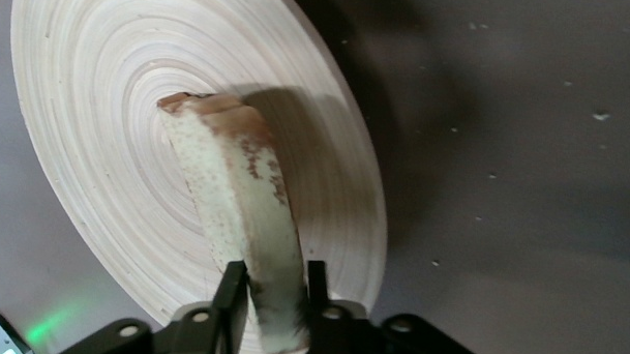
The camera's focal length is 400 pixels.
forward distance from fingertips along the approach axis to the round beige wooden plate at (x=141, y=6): 8.0 cm
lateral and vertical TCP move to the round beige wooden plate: Left by 8.0 cm; up by 12.6 cm
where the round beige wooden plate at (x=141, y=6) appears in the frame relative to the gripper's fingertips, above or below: Above
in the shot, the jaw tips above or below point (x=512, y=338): Above
